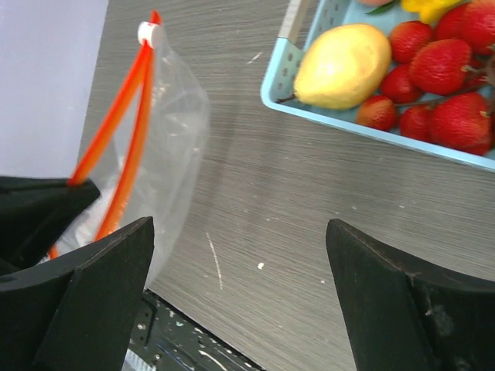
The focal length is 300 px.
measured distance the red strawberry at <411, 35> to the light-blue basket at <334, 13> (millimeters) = 94
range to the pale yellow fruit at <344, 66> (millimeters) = 258
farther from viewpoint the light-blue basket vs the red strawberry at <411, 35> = light-blue basket
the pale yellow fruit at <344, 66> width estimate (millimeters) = 71
